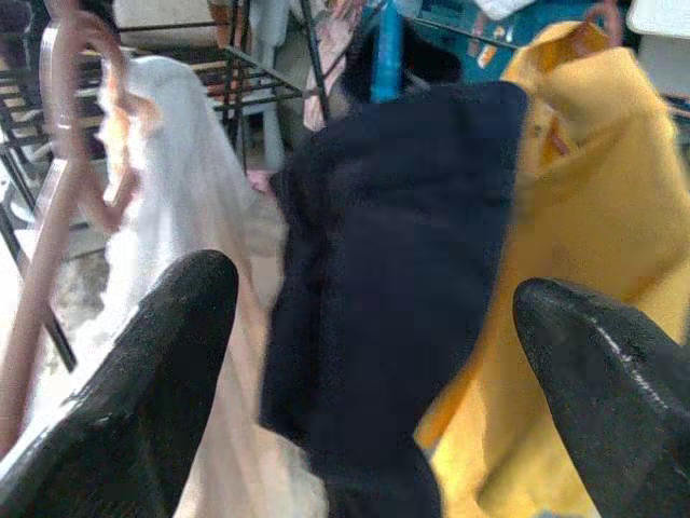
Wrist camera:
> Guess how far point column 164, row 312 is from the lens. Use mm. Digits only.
71
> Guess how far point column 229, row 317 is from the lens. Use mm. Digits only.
101
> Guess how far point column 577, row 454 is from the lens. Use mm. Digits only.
77
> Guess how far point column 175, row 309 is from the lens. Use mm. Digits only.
72
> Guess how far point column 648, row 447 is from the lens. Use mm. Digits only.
62
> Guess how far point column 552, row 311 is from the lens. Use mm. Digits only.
81
